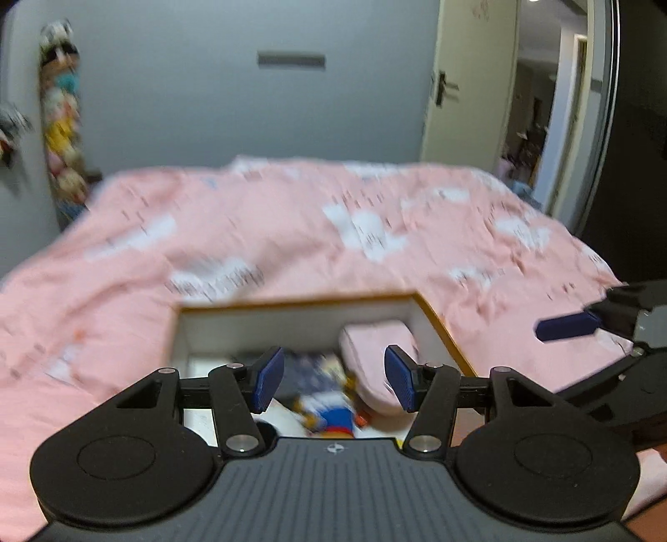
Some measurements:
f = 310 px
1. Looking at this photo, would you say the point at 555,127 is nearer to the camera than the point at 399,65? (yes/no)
no
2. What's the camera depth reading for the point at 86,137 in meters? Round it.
about 1.4 m
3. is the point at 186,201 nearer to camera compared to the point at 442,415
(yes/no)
no
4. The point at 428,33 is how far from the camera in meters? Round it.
about 1.6 m
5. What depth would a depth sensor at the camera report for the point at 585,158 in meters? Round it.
about 1.4 m
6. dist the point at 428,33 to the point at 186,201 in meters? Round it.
about 2.0 m
